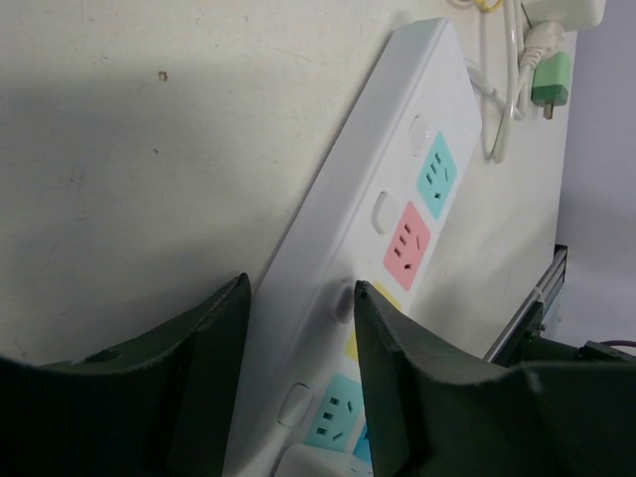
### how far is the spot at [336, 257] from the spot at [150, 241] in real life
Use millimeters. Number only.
67

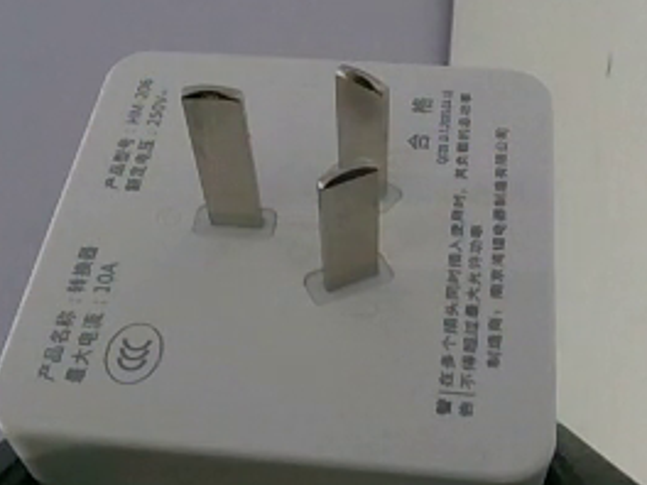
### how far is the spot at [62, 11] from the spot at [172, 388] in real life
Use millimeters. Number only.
606

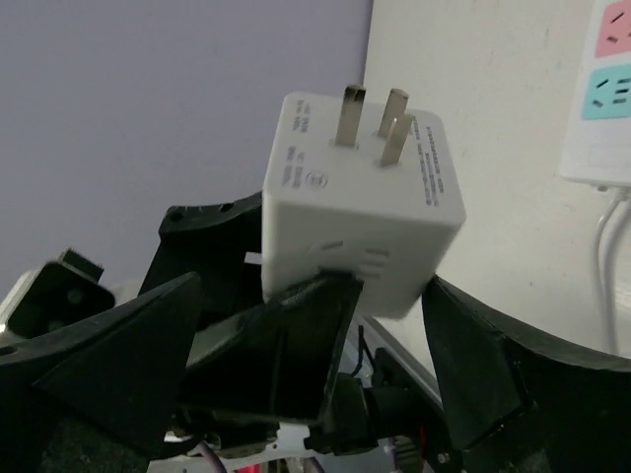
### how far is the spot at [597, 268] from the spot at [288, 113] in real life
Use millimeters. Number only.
284

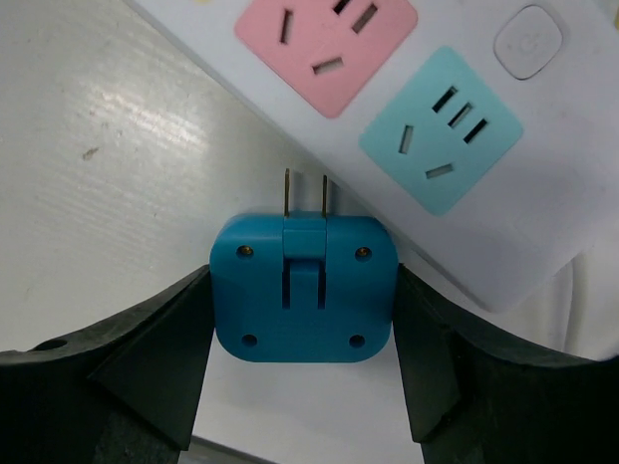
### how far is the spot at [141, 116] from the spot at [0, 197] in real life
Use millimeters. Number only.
62

